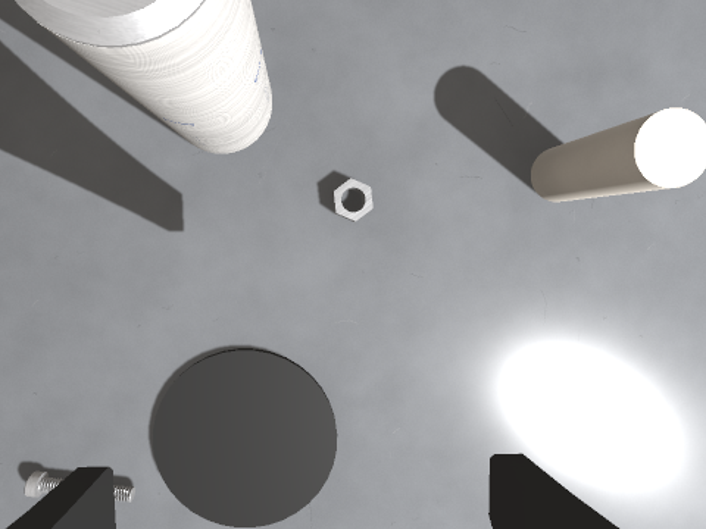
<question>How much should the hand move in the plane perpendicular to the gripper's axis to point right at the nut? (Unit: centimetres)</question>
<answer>right 3.2, then up 8.0</answer>
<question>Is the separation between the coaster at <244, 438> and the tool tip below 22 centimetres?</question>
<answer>Yep</answer>
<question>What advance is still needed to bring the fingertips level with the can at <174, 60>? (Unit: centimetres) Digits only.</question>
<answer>1.6</answer>
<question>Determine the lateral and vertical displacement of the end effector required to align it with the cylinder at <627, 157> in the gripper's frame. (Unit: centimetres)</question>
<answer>right 12.4, then up 8.9</answer>
